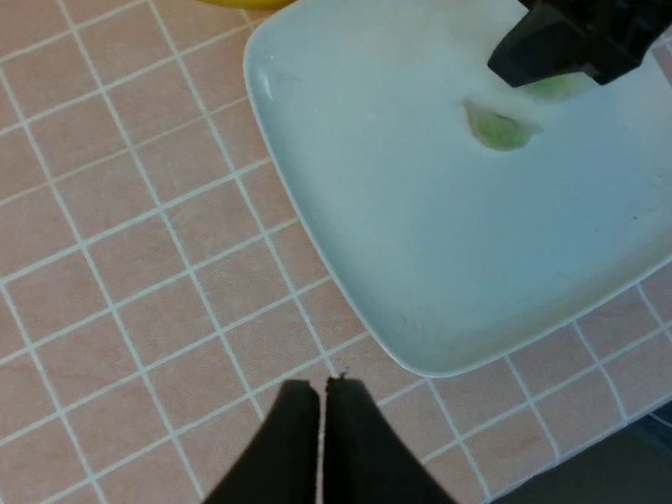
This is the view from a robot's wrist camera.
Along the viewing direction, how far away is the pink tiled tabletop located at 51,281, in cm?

37.2cm.

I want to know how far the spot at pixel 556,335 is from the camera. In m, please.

0.410m.

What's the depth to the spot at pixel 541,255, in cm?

41.1cm.

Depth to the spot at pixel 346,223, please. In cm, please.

39.6cm.

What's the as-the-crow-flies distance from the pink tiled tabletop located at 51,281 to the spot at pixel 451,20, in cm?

28.5cm.

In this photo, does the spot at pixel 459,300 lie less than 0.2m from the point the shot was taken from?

No.

